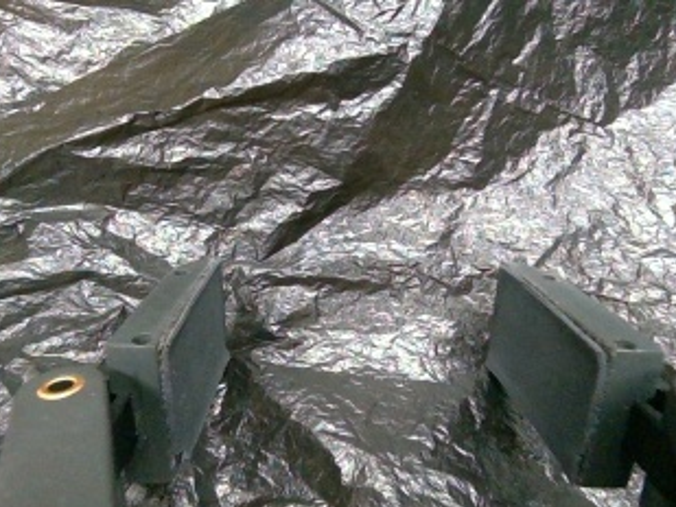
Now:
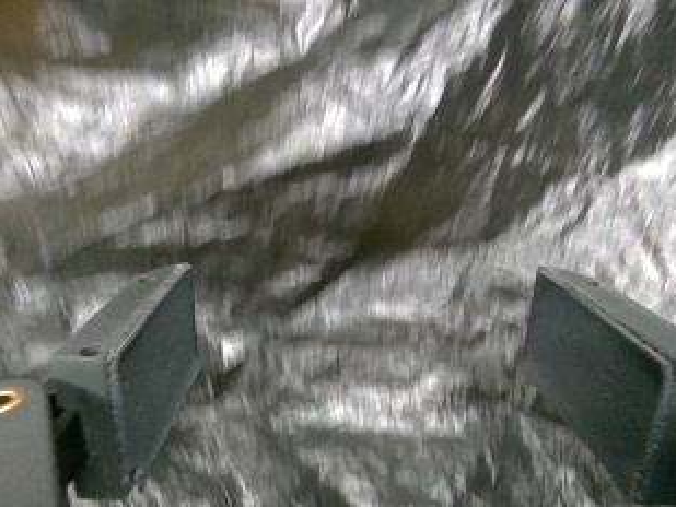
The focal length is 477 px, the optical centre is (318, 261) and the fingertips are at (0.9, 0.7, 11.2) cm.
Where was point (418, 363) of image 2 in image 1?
[401, 308]
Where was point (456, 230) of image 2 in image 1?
[446, 168]
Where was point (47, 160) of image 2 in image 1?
[12, 78]
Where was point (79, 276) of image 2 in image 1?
[40, 192]
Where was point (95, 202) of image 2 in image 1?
[62, 115]
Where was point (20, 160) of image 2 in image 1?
out of view
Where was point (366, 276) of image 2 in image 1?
[351, 211]
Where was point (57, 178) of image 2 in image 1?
[23, 98]
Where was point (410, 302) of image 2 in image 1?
[395, 241]
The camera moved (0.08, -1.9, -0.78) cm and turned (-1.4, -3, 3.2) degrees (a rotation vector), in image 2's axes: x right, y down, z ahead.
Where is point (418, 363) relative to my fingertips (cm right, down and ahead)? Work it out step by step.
Match in image 1: (401, 308)
Lens distortion: small
Without the rotation = (401, 308) rotated by (1.4, 3, -3.2) degrees = (429, 291)
Shift in y = 291 - 363 = -72 px
Pixels from centre = 291 - 261 = 30 px
Depth = (focal length * move down - pixels from centre * move ahead) / shift = (477 * (-1.9) - 30 * (-0.78)) / (-72) = (-906.3 - (-23.4)) / (-72) = -882.9 / (-72) = 12.3 cm
Right of the camera = (x - centre x) * depth / focal length = (418 - 318) * 12.3 / 477 = 2.6 cm
Down from the camera = (y - centre y) * depth / focal length = (363 - 261) * 12.3 / 477 = 2.6 cm
Offset = (right, down, depth) - fingertips = (2.6, 2.6, 12.3) - (0.9, 0.7, 11.2) = (1.7, 1.9, 1.1) cm
Between the fingers? no
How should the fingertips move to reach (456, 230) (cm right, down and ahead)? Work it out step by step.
Match in image 1: (446, 168)
Lens distortion: small
Without the rotation = (446, 168) rotated by (1.4, 3, -3.2) degrees = (468, 146)
Shift in y = 146 - 230 = -84 px
Pixels from centre = 146 - 261 = -115 px
Depth = (focal length * move down - pixels from centre * move ahead) / shift = (477 * (-1.9) - (-115) * (-0.78)) / (-84) = (-906.3 - 89.7) / (-84) = -996 / (-84) = 11.9 cm
Right of the camera = (x - centre x) * depth / focal length = (456 - 318) * 11.9 / 477 = 3.4 cm
Down from the camera = (y - centre y) * depth / focal length = (230 - 261) * 11.9 / 477 = -0.8 cm
Offset = (right, down, depth) - fingertips = (3.4, -0.8, 11.9) - (0.9, 0.7, 11.2) = (2.5, -1.5, 0.7) cm
Between the fingers? maybe
